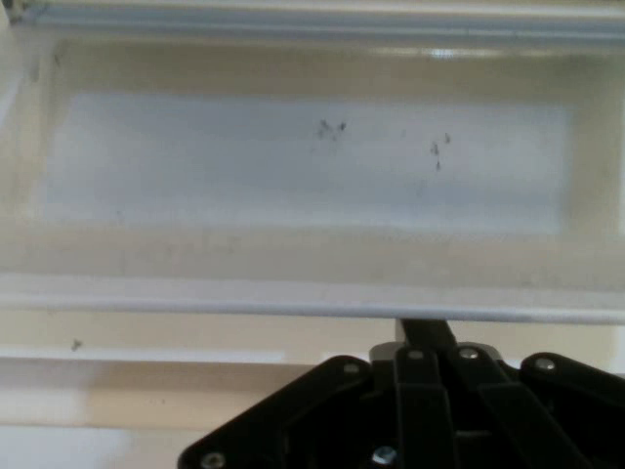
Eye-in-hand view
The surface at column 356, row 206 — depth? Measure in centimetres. 34.8 centimetres
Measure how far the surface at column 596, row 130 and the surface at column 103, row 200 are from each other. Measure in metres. 0.303 metres
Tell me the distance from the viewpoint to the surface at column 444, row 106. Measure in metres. 0.361 metres
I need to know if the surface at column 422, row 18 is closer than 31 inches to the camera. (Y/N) Y
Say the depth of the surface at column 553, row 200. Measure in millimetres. 353 millimetres
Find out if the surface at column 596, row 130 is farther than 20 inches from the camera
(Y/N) N
